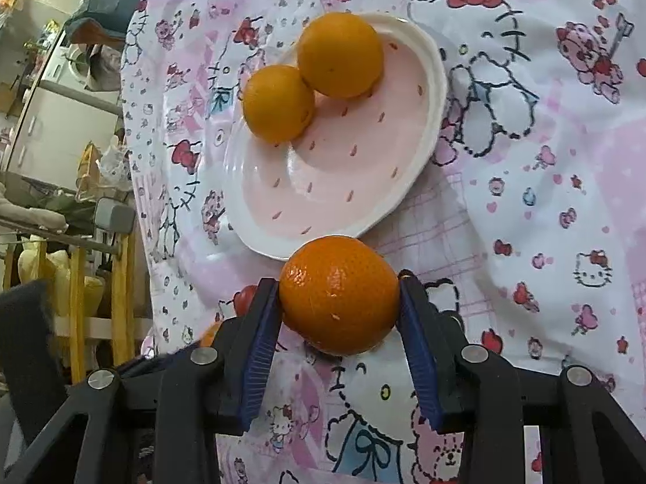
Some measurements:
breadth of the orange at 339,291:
4cm
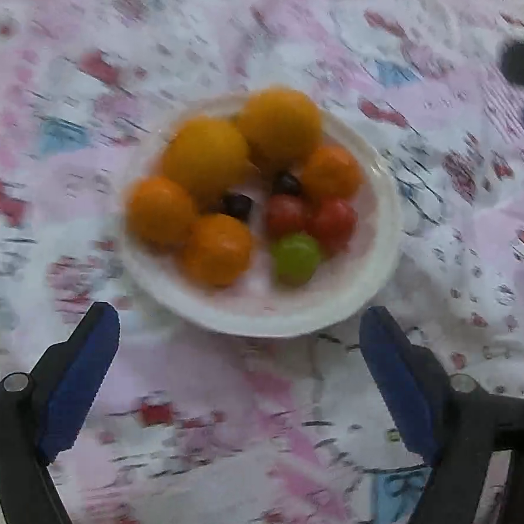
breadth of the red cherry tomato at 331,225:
3cm
